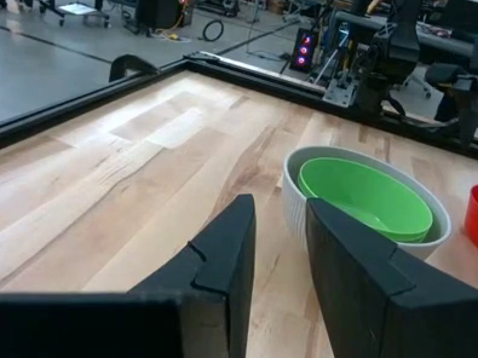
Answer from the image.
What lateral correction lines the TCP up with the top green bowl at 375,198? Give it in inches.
4.9 in right
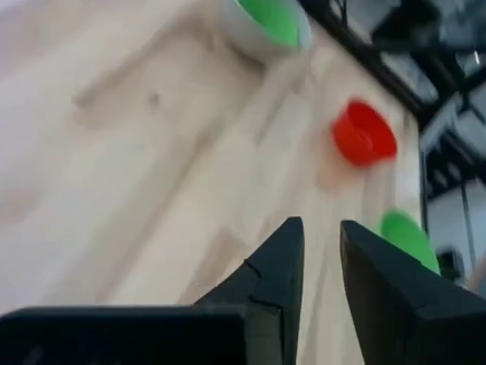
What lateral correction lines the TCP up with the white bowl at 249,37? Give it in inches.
2.4 in left
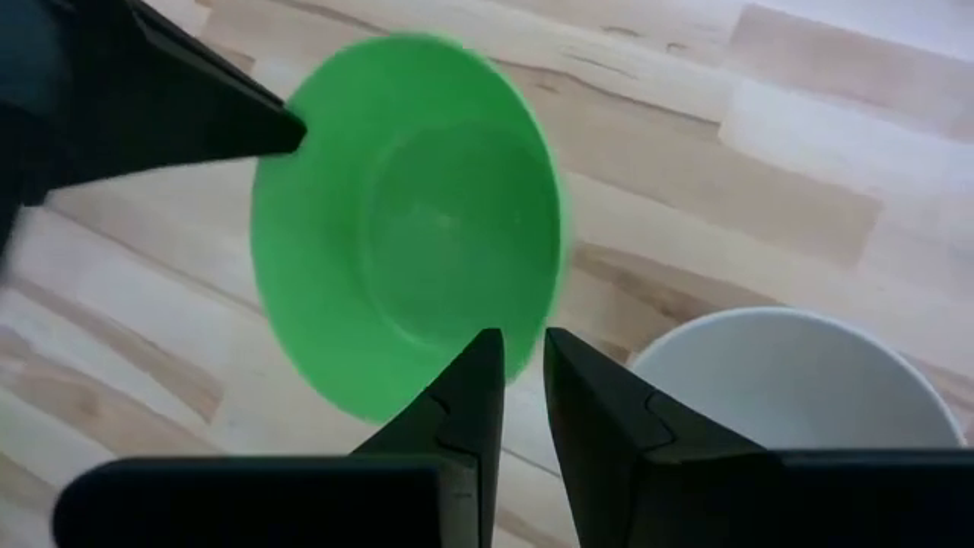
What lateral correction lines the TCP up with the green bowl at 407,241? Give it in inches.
1.6 in left
